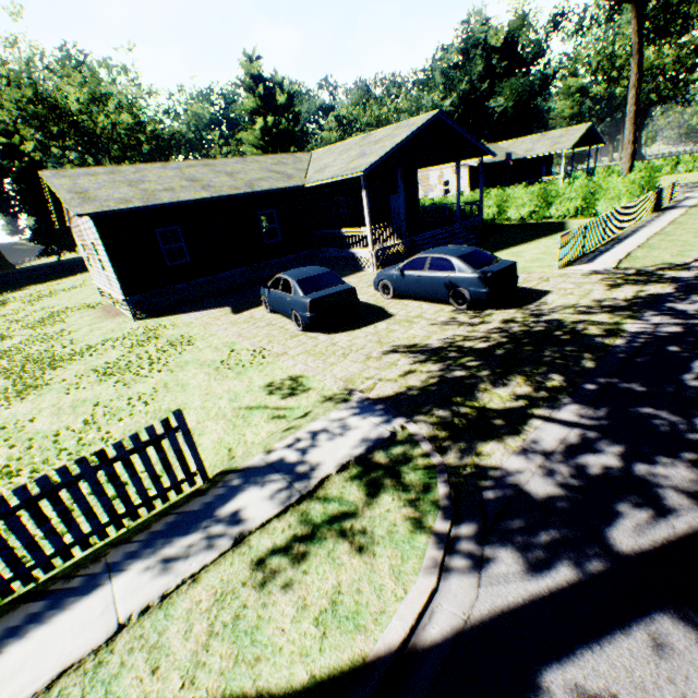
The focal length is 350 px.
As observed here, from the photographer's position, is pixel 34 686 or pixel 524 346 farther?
pixel 524 346

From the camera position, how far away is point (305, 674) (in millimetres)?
2916

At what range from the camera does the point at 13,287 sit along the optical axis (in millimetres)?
37562

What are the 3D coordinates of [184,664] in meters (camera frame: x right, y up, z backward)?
(-1.46, -2.81, -3.11)

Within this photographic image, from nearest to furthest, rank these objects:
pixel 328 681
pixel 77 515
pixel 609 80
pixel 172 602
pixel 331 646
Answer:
pixel 328 681 → pixel 331 646 → pixel 172 602 → pixel 77 515 → pixel 609 80

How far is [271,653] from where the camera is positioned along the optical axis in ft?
10.1

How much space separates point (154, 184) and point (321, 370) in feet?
44.7

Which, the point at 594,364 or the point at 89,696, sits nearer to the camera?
the point at 89,696

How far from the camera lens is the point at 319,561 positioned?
12.5 feet

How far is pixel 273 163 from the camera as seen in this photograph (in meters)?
21.2

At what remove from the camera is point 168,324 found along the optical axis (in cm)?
1414

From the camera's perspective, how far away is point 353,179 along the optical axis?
2144 cm

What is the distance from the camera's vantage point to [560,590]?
327 centimetres

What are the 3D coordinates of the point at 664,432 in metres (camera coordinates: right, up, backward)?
(4.40, -1.16, -4.86)

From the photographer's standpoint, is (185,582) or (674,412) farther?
(674,412)

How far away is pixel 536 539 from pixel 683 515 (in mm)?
1601

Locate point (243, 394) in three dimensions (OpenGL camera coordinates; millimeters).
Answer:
(-2345, -1009, -7777)

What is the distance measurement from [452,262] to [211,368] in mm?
7507

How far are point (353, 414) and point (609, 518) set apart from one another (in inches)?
147

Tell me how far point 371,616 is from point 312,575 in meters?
0.75

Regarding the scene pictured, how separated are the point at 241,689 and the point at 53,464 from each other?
5725mm

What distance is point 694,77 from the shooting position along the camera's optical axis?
5469cm

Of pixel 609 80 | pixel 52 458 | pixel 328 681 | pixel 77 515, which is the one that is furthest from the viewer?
pixel 609 80
